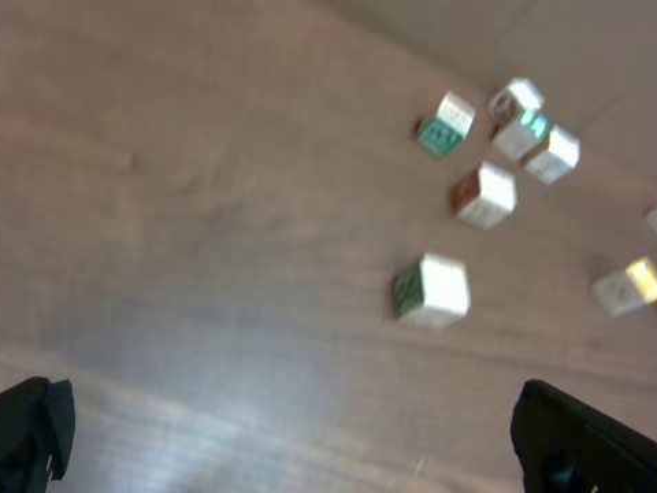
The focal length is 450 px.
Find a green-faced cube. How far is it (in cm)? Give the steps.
Position in the image: (431, 288)
Opposite edges: (393, 291), (468, 291)
Size in pixels = 468 - 393 = 75 px
Physical size: about 4.5 cm
Depth = focal length * physical size / size in pixels = 450 * 4.5 / 75 = 27.0 cm
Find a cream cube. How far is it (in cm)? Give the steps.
Position in the image: (483, 192)
Opposite edges: (458, 218), (512, 176)
Size in pixels = sqrt((512 - 458)^2 + (218 - 176)^2) = 68 px
Physical size: about 5.3 cm
Depth = focal length * physical size / size in pixels = 450 * 5.3 / 68 = 35.1 cm
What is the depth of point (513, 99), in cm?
41.9
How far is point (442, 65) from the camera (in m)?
0.456
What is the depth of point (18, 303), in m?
0.203
